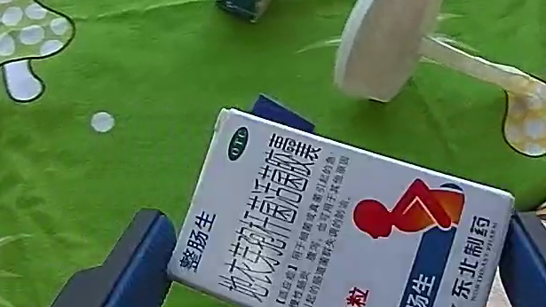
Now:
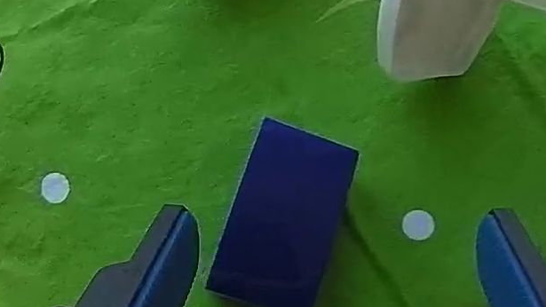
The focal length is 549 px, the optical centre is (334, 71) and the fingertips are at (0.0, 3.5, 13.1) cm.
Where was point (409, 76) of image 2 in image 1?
[352, 94]
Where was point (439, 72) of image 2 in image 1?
[371, 95]
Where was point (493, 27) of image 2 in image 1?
[411, 74]
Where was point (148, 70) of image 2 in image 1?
[180, 61]
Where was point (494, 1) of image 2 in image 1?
[413, 56]
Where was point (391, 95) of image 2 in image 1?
[338, 107]
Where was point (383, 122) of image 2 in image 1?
[330, 122]
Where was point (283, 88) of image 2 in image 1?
[269, 89]
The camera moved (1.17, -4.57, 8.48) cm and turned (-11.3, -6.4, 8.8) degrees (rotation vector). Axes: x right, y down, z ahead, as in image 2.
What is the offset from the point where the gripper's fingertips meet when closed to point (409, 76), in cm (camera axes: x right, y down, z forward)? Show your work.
Same point in image 1: (352, 94)
Lens distortion: small
Corrected for the turn = (352, 94) rotated by (11.3, 6.4, -8.8) degrees = (409, -23)
Disparity in y = -23 - 76 = -99 px
Pixels from centre = -23 - 71 = -94 px
Depth = (focal length × move down - pixels from centre × move ahead) / disparity = (549 × (-4.57) - (-94) × 8.48) / (-99) = (-2508.93 - (-797.12)) / (-99) = -1711.81 / (-99) = 17.3 cm
Right of the camera = (x - centre x) × depth / focal length = (409 - 334) × 17.3 / 549 = 2.4 cm
Down from the camera = (y - centre y) × depth / focal length = (76 - 71) × 17.3 / 549 = 0.2 cm
From the fingertips = (right, down, depth) - fingertips = (2.4, 0.2, 17.3) - (0.0, 3.5, 13.1) = (2.4, -3.3, 4.2) cm
Between the fingers? no
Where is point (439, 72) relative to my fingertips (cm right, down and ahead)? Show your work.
Same point in image 1: (371, 95)
Lens distortion: small
Corrected for the turn = (371, 95) rotated by (11.3, 6.4, -8.8) degrees = (429, -25)
Disparity in y = -25 - 72 = -97 px
Pixels from centre = -25 - 71 = -96 px
Depth = (focal length × move down - pixels from centre × move ahead) / disparity = (549 × (-4.57) - (-96) × 8.48) / (-97) = (-2508.93 - (-814.08)) / (-97) = -1694.85 / (-97) = 17.5 cm
Right of the camera = (x - centre x) × depth / focal length = (439 - 334) × 17.5 / 549 = 3.3 cm
Down from the camera = (y - centre y) × depth / focal length = (72 - 71) × 17.5 / 549 = 0.0 cm
From the fingertips = (right, down, depth) - fingertips = (3.3, 0.0, 17.5) - (0.0, 3.5, 13.1) = (3.3, -3.5, 4.4) cm
Between the fingers? no
